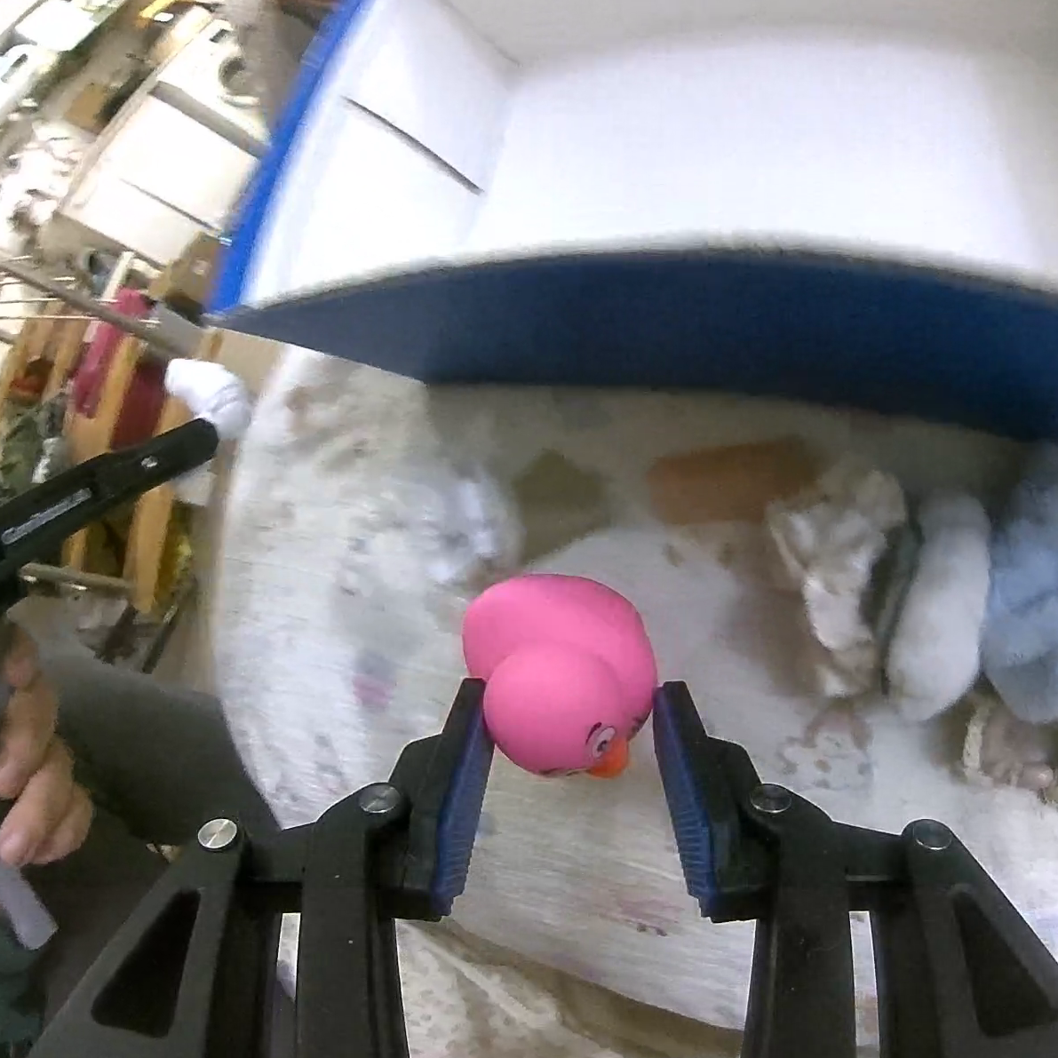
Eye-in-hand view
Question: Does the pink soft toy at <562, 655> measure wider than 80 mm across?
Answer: No.

